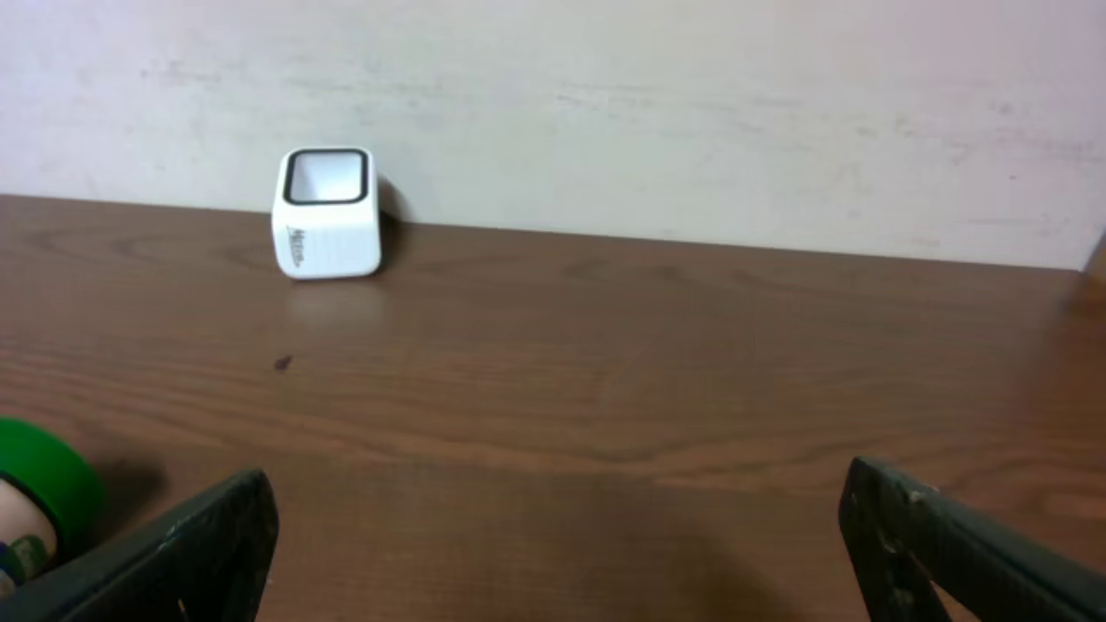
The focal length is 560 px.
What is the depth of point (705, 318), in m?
0.47
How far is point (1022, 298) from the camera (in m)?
0.54
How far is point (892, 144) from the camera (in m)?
0.55
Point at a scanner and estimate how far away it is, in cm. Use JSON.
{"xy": [329, 213], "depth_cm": 47.7}
